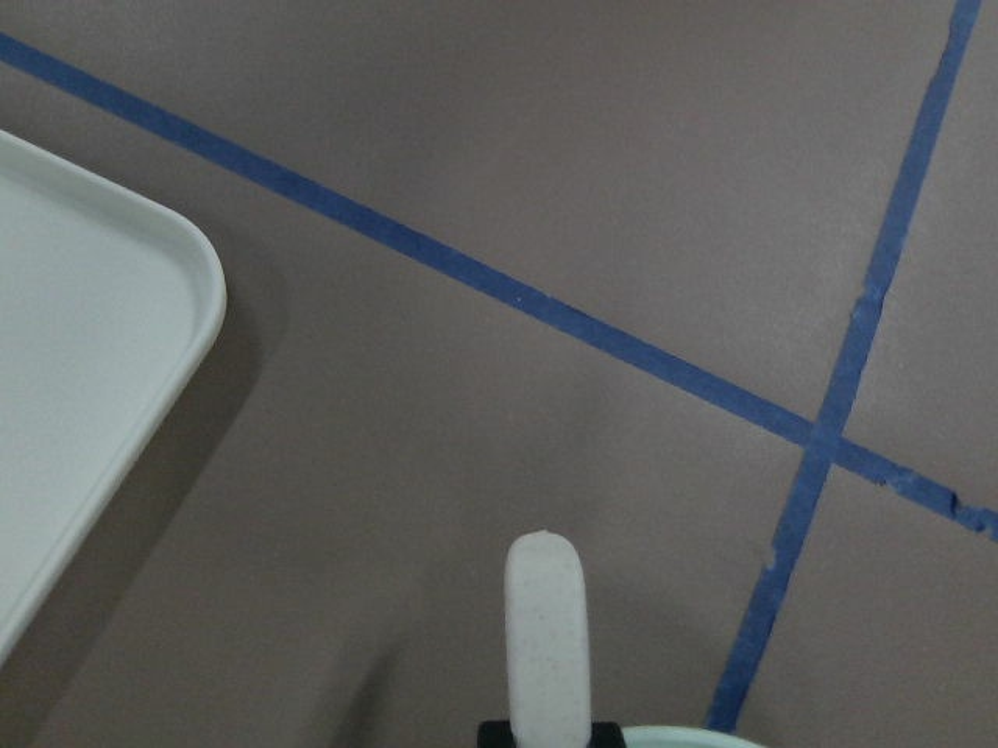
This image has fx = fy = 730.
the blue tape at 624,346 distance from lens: 24.6 cm
